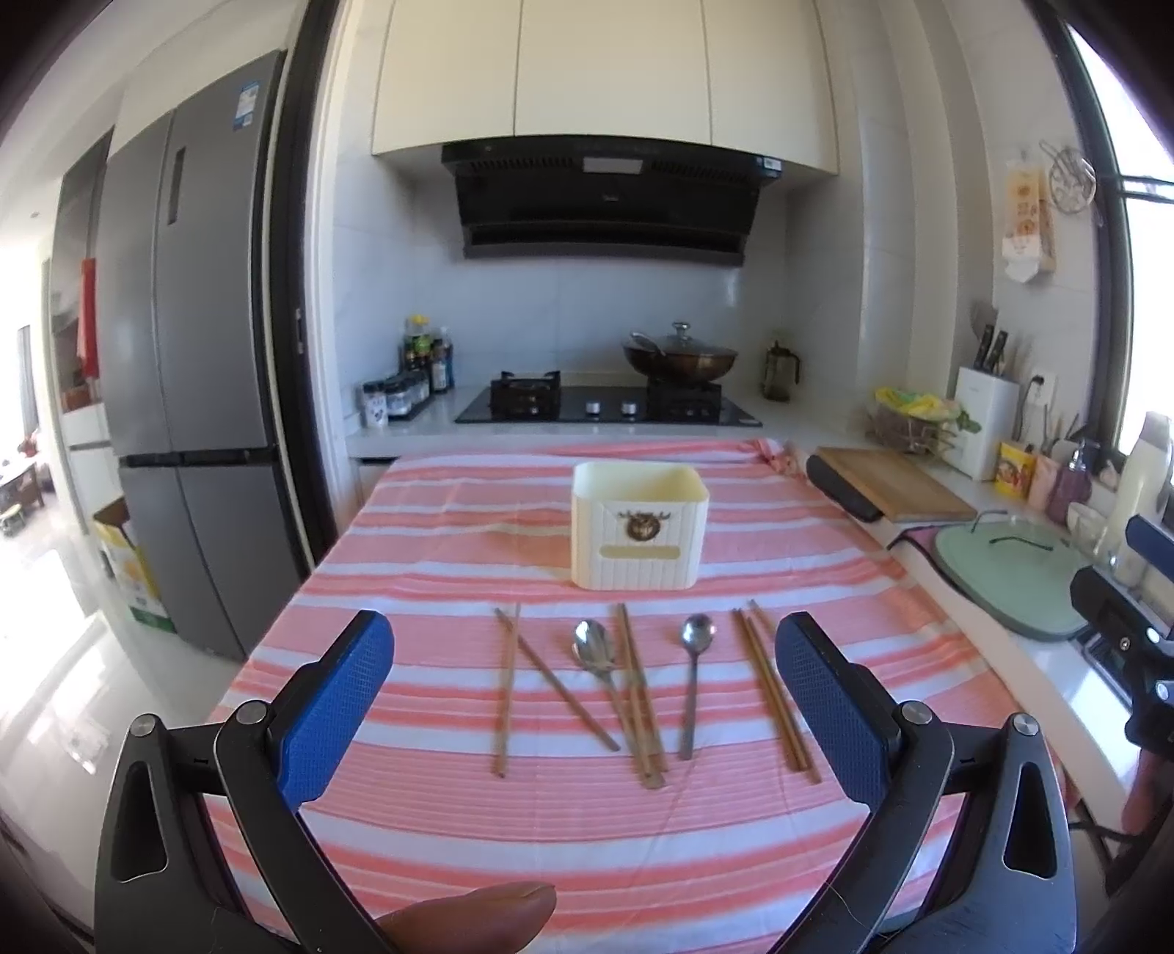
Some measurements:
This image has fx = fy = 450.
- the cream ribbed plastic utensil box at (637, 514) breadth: 6.0 inches
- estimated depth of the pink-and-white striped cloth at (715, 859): 9.0 inches
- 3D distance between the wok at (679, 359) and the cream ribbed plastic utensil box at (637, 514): 26.7 inches
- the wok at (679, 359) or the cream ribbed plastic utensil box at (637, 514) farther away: the wok
